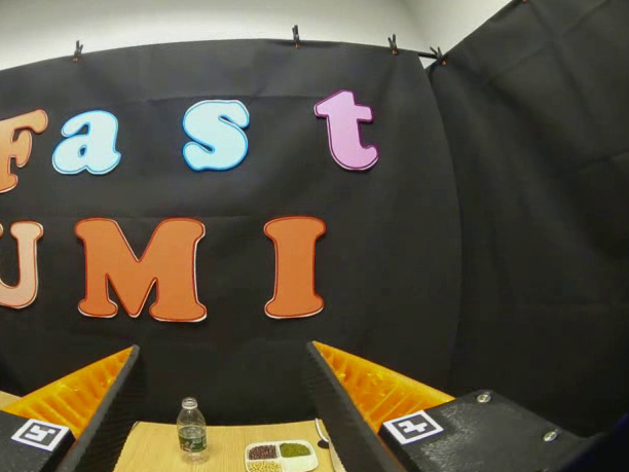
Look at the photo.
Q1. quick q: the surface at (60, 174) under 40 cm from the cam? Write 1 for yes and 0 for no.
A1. 0

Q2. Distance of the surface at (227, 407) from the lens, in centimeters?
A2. Measured from the camera, the surface at (227, 407) is 76.4 cm away.

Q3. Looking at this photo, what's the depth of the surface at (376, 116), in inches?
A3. The surface at (376, 116) sits 37.8 in from the camera.

